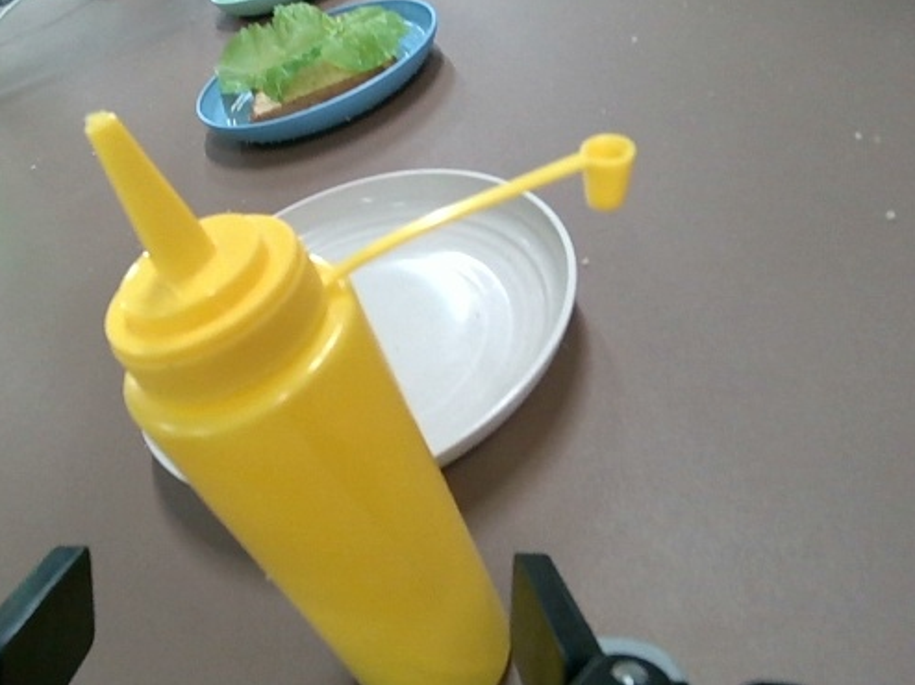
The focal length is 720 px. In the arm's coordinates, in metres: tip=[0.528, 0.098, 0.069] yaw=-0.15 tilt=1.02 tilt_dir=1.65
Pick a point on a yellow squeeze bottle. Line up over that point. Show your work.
Yellow squeeze bottle: at (260, 378)
Going straight down, the gripper lands at: (309, 567)
Offset right in the image: about 0.020 m (measured parallel to the ground, though from here the point appears left of the landing spot)
Offset up in the image: about -0.006 m (measured parallel to the ground, though from here the point appears above the landing spot)
Image right, in the arm's axes = (cos(yaw), sin(yaw)) = (cos(-0.15), sin(-0.15)) = (0.989, -0.149)
Image up, in the arm's axes = (-sin(yaw), cos(yaw)) = (0.149, 0.989)
Move = offset right * image right + offset up * image up = 0.020 * (0.989, -0.149) + (-0.006) * (0.149, 0.989) = (0.019, -0.009) m
Target = tip + move = (0.528, 0.098) + (0.019, -0.009) = (0.547, 0.089) m
Length of the move = sqrt(0.019^2 + (-0.009)^2) = 0.021 m
Lined up before the move (within 0.02 m)? 0.021 >= 0.02, so no
